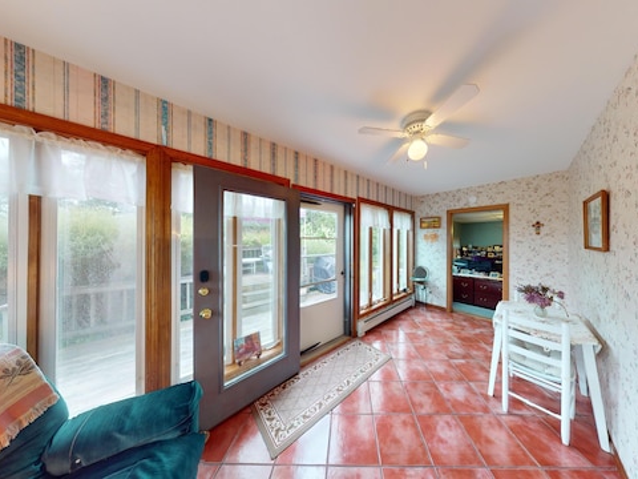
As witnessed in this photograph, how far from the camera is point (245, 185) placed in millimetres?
1872

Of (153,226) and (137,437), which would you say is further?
(153,226)

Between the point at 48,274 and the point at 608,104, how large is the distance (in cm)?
345

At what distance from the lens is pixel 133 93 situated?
155 cm

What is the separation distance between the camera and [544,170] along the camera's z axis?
2.62 metres

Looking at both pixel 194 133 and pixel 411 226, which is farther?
pixel 411 226

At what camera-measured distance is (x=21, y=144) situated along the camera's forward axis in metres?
1.30

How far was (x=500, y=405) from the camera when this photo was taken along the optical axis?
1660 millimetres

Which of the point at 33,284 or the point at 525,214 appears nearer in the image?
the point at 33,284

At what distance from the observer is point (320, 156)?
2480mm

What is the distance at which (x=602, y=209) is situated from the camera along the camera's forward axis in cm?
134

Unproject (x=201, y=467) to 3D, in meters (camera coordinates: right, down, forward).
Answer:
(-0.64, 1.30, 1.44)

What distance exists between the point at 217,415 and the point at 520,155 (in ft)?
11.7

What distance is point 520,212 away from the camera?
295 centimetres

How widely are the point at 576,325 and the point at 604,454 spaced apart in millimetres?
746

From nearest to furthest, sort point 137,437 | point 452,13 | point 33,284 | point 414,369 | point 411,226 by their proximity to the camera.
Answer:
point 452,13 < point 137,437 < point 33,284 < point 414,369 < point 411,226

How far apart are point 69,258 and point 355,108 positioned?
1.87m

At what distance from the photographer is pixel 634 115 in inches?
40.4

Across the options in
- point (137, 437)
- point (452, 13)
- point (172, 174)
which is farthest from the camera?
point (172, 174)

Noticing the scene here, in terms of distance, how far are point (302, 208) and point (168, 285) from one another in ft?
4.69

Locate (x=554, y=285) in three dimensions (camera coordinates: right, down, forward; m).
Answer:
(3.08, 0.59, 2.67)

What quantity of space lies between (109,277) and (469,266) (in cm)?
538

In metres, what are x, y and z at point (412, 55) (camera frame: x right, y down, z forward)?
(0.49, -0.92, 1.13)
